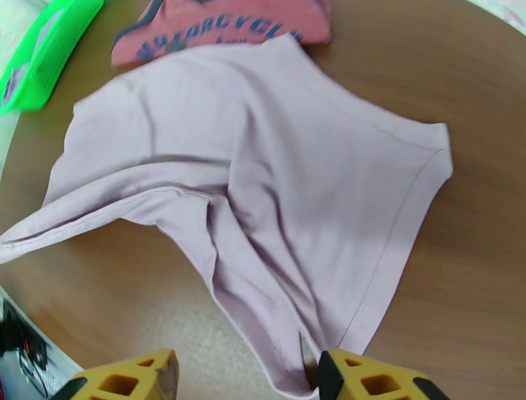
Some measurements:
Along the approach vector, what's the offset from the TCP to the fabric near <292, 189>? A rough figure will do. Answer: 7 inches
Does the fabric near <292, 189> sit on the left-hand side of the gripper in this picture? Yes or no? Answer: No
